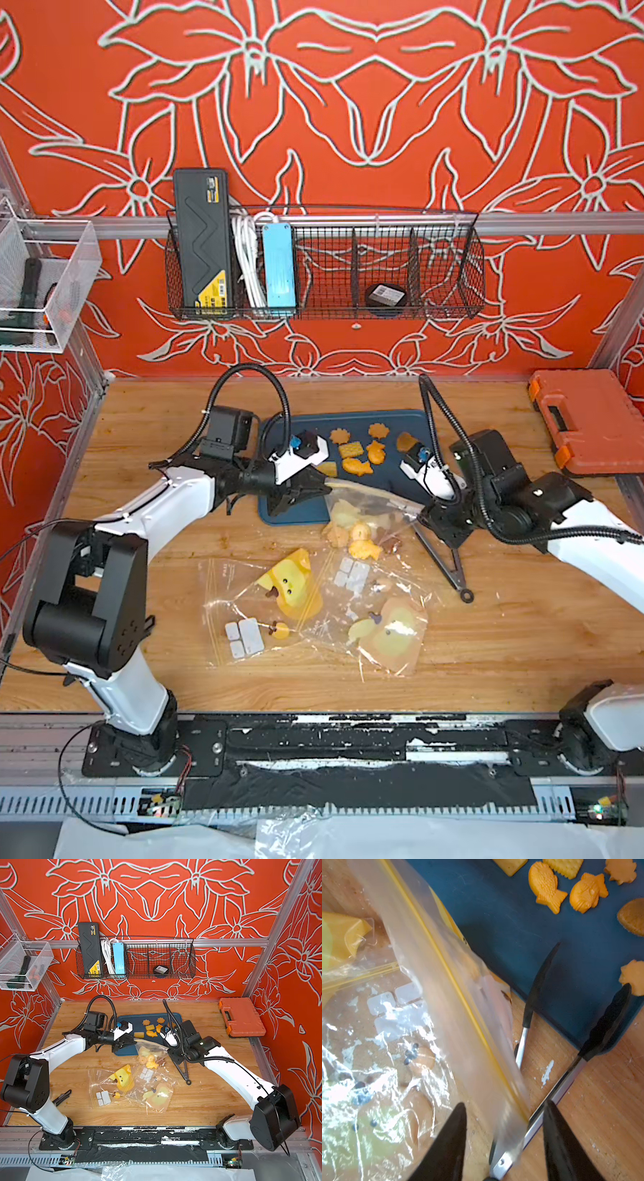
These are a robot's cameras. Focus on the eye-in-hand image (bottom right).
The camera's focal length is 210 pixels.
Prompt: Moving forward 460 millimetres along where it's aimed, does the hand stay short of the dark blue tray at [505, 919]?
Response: No

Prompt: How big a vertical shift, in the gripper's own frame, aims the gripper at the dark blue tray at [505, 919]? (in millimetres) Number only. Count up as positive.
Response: +50

